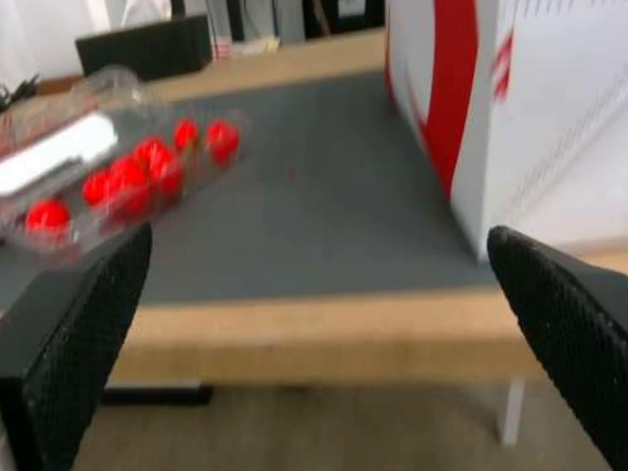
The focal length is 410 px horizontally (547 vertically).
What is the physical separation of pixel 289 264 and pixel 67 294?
17.9 cm

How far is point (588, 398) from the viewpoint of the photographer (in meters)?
0.089

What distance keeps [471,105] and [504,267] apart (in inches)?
4.75

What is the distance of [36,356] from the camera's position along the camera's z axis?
2.69 inches

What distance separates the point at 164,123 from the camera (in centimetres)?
43.3

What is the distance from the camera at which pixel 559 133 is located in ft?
0.671

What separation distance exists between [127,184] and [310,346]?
7.60 inches

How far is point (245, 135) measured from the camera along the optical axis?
388mm

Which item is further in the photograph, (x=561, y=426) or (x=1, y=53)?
(x=561, y=426)

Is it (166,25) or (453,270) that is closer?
(453,270)

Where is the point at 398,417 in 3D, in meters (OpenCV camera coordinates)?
(0.221, 0.362, 1.117)

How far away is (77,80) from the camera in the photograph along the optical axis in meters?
0.812

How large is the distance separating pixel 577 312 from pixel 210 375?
18.2cm

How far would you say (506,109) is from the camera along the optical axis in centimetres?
20.0

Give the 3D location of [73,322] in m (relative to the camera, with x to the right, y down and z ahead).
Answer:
(-0.048, 0.013, 0.078)

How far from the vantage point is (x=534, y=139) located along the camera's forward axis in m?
0.205
